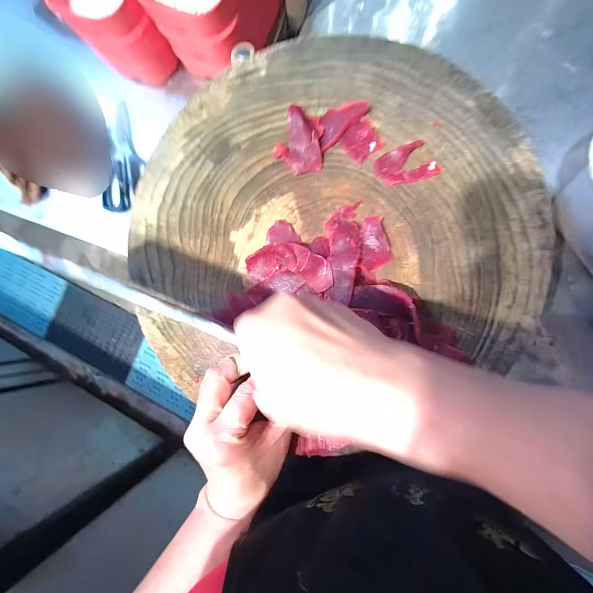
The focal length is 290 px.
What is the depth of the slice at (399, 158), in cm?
27.7
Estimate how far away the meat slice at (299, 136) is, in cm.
28.4
